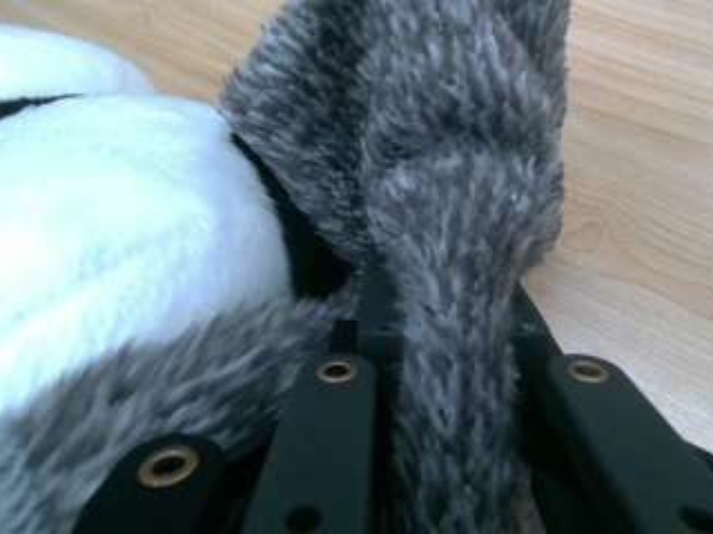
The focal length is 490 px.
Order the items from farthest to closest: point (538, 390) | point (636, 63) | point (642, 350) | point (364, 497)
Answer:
point (636, 63) > point (642, 350) > point (538, 390) > point (364, 497)

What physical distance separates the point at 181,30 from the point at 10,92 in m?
0.182

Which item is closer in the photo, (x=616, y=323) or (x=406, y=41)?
(x=406, y=41)

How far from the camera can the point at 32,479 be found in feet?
0.244

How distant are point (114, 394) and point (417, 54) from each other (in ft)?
0.236

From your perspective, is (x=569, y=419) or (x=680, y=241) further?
(x=680, y=241)

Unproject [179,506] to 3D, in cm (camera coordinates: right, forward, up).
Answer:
(-1.8, 5.1, -2.5)

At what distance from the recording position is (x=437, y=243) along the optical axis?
73 mm

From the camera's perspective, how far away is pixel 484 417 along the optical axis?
6.6 cm

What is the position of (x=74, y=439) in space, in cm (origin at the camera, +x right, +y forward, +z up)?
(-4.3, 7.7, -2.6)

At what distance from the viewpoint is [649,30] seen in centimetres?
20.1

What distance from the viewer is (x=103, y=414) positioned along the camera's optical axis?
0.255 ft

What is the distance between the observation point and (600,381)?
66mm

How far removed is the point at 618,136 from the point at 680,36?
58 millimetres

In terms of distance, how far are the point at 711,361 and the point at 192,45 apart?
304 mm

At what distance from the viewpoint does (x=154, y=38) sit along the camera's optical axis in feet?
1.014

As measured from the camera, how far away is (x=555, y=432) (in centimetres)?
6.4

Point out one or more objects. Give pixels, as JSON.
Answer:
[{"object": "panda", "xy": [90, 223]}]
